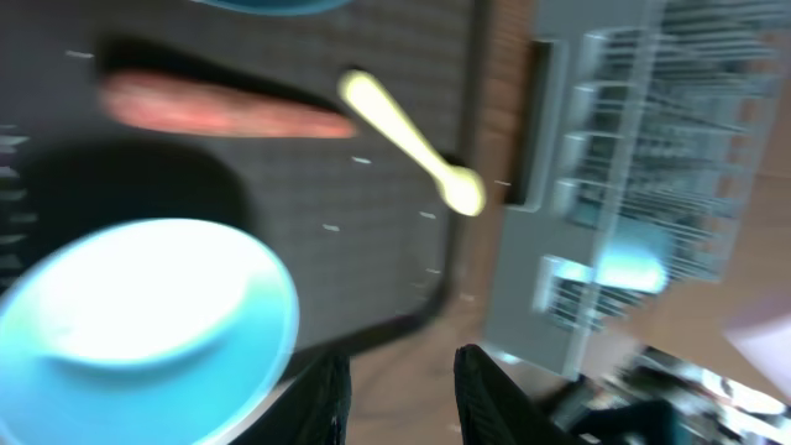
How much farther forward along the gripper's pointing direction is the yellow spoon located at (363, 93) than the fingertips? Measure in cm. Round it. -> 19 centimeters more.
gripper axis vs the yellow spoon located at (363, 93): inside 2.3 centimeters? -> no
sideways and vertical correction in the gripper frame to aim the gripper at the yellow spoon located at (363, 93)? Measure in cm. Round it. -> It's 2 centimeters to the left and 3 centimeters up.
